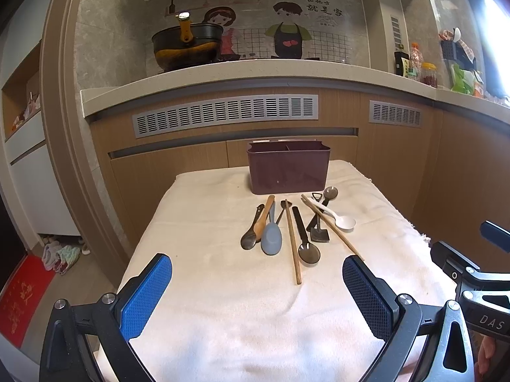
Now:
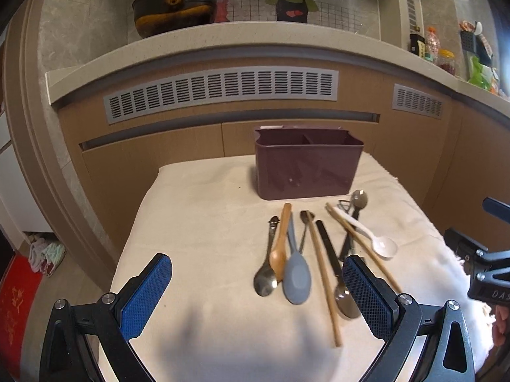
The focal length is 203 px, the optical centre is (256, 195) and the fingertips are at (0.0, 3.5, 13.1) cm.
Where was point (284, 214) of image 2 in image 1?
[268, 202]
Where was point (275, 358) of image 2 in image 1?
[251, 292]
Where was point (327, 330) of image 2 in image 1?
[291, 273]
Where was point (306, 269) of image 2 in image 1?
[277, 232]
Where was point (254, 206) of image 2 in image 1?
[248, 198]
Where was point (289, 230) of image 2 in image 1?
[270, 211]
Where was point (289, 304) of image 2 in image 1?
[265, 255]
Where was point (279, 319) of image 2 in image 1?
[257, 265]
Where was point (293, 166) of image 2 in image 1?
[281, 173]
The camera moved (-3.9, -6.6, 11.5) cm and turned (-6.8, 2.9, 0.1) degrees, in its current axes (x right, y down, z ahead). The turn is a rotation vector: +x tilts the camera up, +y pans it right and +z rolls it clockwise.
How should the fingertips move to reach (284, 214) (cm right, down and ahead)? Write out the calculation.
In image 1: (268, 202)
Lens distortion: small
Corrected for the turn = (268, 202) rotated by (6.8, -2.9, -0.1) degrees = (258, 178)
Disparity in y = 178 − 214 = -36 px
Pixels from centre = 178 − 195 = -17 px
Depth = (focal length × move down − pixels from centre × move ahead) ÷ disparity = (203 × (-6.6) − (-17) × 11.5) ÷ (-36) = (-1339.8 − (-195.5)) ÷ (-36) = -1144.3 ÷ (-36) = 31.8 cm
Right of the camera = (x − centre x) × depth ÷ focal length = (284 − 256) × 31.8 ÷ 203 = 4.4 cm
Down from the camera = (y − centre y) × depth ÷ focal length = (214 − 195) × 31.8 ÷ 203 = 3.0 cm
Offset = (right, down, depth) − fingertips = (4.4, 3.0, 31.8) − (0.0, 3.5, 13.1) = (4.4, -0.5, 18.7) cm
If I closed now, would that point be between the fingertips? no
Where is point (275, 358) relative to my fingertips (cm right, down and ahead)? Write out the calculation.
In image 1: (251, 292)
Lens distortion: too large to triangulate
Depth by eye ≈ 15.1 cm
Right of the camera ≈ 1.9 cm
Down from the camera ≈ 16.2 cm
Offset = (right, down, depth) − fingertips = (1.9, 16.2, 15.1) − (0.0, 3.5, 13.1) = (1.9, 12.7, 2.0) cm
If I closed now, would that point be between the fingertips? no
